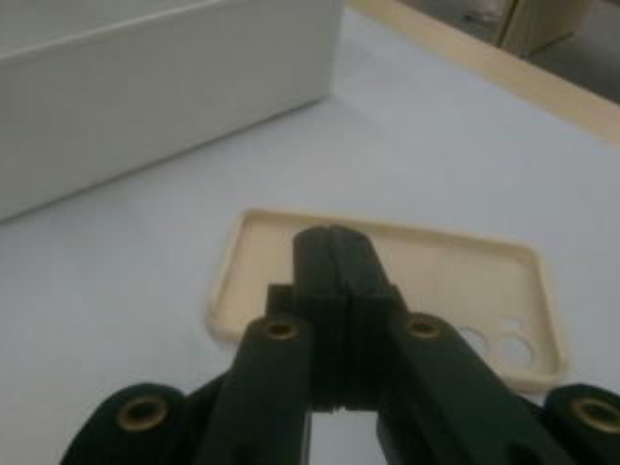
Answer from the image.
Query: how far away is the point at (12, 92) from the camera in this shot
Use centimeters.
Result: The camera is 19.4 centimeters from the point at (12, 92).
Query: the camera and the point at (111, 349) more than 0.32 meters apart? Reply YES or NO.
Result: NO.
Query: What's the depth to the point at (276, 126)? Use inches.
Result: 12.1 inches or so.
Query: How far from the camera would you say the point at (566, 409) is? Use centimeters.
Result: Depth: 5.7 centimeters.
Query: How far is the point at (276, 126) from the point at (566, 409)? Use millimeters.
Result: It's about 276 millimeters.
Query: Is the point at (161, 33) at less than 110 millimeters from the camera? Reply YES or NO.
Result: NO.
